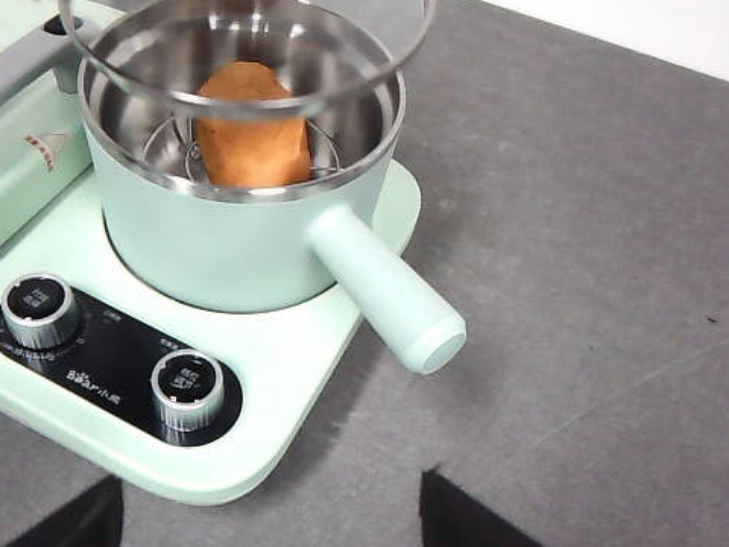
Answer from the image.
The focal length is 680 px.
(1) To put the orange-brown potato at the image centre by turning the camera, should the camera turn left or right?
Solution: left
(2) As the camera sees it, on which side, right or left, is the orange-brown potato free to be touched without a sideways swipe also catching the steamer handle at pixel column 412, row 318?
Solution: left
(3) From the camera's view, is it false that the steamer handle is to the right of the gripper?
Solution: no
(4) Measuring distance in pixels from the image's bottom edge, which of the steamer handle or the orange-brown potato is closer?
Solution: the steamer handle
